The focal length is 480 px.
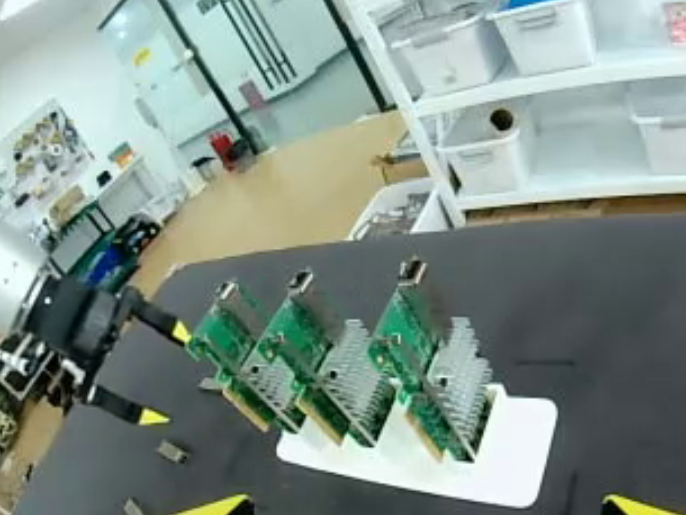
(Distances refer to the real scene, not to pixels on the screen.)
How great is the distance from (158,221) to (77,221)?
81.2cm

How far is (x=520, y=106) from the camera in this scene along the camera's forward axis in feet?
4.903

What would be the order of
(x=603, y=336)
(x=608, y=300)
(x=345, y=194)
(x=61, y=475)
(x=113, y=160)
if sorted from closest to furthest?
(x=603, y=336) → (x=608, y=300) → (x=61, y=475) → (x=345, y=194) → (x=113, y=160)

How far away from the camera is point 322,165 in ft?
10.432

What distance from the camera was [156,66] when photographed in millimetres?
3873

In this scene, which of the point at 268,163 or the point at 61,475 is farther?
the point at 268,163

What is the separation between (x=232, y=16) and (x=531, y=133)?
2.839 metres

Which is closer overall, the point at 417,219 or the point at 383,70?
the point at 383,70

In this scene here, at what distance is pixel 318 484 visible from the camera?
33.8 centimetres

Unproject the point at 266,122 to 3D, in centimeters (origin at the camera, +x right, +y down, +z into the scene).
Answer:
(-70.3, -119.4, 406.1)

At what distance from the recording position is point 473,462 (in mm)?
254

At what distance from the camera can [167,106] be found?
13.703 feet

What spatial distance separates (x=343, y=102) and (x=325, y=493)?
3.618m

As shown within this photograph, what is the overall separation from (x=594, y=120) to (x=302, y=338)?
1797 mm

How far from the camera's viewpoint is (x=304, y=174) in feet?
10.515

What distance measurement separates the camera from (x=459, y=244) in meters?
0.489

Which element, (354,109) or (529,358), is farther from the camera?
(354,109)

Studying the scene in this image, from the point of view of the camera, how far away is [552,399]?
0.954ft

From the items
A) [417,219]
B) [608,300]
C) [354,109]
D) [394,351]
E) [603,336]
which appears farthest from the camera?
[354,109]

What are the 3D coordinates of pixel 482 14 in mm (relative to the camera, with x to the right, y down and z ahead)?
(380, -766, 1287)

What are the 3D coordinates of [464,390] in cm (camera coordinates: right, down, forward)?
(6.5, 7.2, 24.4)

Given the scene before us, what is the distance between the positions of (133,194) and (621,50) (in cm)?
399.0

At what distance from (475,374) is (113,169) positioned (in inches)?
171.87
